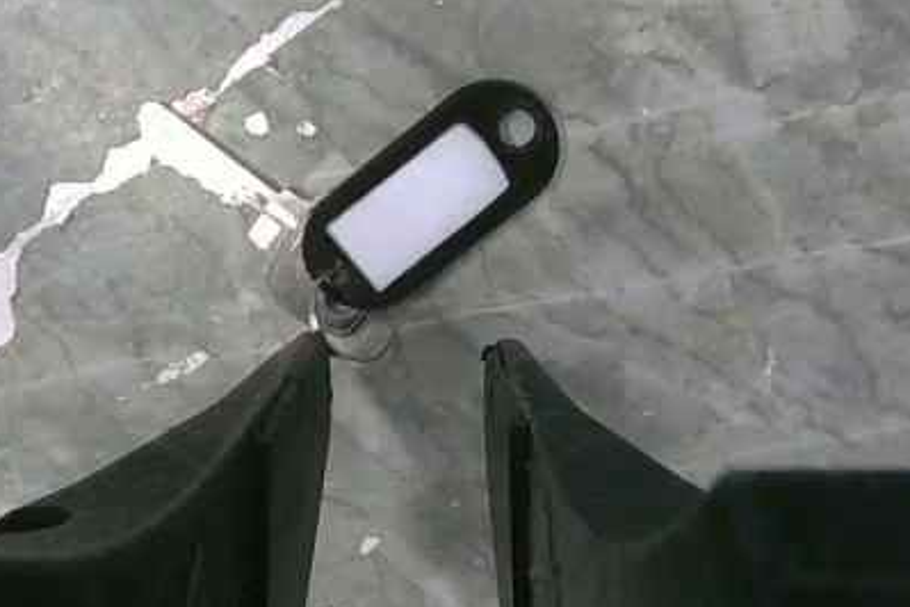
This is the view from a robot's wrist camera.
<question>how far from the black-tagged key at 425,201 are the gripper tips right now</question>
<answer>24 mm.</answer>
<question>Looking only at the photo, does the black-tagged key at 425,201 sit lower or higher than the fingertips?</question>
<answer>Higher.</answer>
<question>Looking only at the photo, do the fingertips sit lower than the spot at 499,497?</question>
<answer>No.</answer>
